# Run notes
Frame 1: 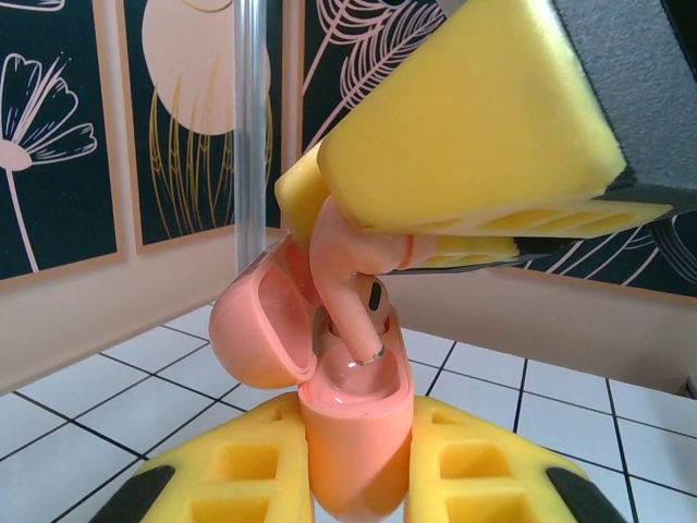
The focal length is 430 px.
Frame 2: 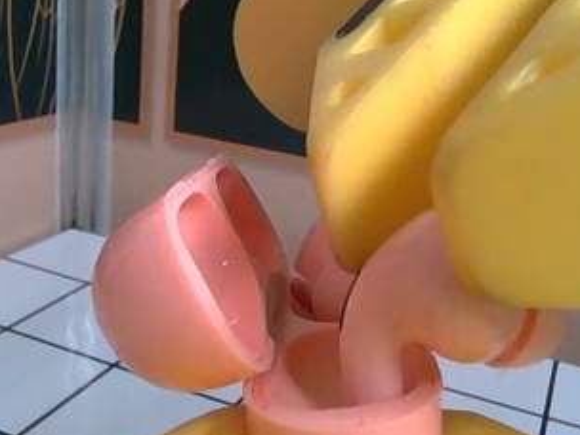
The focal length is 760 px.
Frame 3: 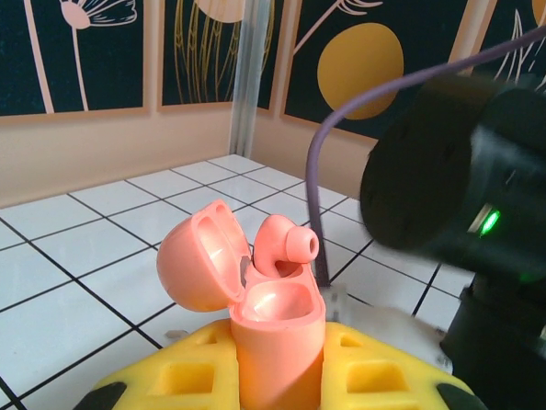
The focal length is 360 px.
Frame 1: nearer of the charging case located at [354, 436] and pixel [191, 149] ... charging case located at [354, 436]
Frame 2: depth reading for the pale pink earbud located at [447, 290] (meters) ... 0.070
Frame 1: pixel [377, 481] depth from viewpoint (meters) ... 0.073
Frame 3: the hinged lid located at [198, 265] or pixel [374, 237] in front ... hinged lid located at [198, 265]
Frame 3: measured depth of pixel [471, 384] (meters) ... 0.163
